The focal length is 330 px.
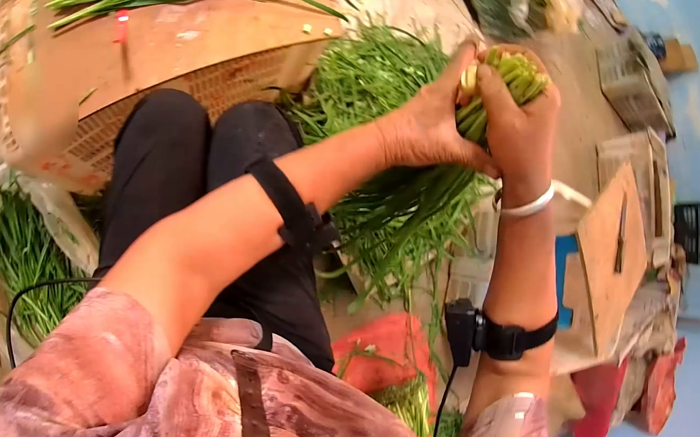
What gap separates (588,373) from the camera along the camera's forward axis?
1049 millimetres

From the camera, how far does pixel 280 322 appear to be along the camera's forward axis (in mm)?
373

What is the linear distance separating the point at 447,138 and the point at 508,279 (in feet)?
0.45

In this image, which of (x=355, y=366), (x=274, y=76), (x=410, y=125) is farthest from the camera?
(x=355, y=366)

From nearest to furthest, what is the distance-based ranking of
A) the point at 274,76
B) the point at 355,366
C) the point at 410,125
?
the point at 410,125 → the point at 274,76 → the point at 355,366

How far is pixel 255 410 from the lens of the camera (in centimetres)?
17.9

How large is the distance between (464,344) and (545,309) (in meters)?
0.09

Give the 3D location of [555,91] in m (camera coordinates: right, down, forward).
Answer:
(0.161, -0.101, 0.208)

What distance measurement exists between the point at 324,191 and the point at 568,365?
0.91m

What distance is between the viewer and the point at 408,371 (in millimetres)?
908

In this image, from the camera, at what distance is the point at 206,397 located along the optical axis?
164mm

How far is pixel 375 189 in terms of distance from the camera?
0.44 m

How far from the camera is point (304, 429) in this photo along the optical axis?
0.19 m

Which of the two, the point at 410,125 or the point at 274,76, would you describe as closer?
the point at 410,125

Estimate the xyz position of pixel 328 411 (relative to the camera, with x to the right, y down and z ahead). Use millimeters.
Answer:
(-15, 139, 208)

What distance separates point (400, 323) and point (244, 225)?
2.509ft

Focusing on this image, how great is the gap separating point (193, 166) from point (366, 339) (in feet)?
2.24

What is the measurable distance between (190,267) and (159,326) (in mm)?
53

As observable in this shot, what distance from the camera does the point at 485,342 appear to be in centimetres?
29.1

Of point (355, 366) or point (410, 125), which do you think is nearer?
point (410, 125)

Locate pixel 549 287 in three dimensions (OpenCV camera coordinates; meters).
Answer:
(0.185, 0.061, 0.258)

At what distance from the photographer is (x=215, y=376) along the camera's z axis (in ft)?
0.61
